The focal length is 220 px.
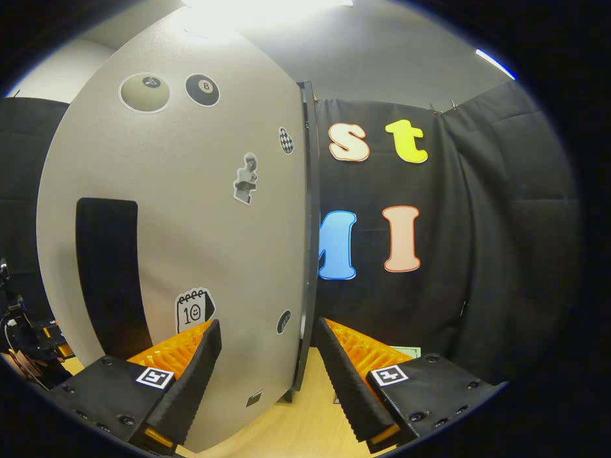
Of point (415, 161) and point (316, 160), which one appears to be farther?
point (415, 161)

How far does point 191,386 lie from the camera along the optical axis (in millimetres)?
58

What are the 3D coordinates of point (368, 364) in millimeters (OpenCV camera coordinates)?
(36, 76, 81)

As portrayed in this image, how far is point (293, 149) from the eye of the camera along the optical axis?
301 millimetres

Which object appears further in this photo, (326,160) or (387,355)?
(326,160)

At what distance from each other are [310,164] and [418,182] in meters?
0.62

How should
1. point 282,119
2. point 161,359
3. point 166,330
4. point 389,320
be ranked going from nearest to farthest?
point 161,359
point 166,330
point 282,119
point 389,320

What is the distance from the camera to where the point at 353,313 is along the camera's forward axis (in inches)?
29.39

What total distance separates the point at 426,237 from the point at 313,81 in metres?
1.03

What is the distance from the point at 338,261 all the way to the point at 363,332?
360 mm

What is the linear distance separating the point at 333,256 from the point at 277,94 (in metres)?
0.64

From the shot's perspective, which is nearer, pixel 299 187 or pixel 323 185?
pixel 299 187

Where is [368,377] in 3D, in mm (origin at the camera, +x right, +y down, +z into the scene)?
(33, 74, 68)

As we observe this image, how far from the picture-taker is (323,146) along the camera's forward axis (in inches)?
32.09

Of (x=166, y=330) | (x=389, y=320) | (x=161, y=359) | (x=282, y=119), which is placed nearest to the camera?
(x=161, y=359)

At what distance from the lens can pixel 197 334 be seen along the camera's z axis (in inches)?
4.22

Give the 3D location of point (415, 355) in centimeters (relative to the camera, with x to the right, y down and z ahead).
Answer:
(36.3, 42.0, 46.0)

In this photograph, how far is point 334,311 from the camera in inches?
29.73

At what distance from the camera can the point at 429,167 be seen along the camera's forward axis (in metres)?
0.74

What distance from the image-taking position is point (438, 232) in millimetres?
712

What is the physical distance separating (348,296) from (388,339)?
0.30 meters

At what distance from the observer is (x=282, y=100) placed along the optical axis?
0.906 ft

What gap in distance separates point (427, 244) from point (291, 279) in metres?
0.66
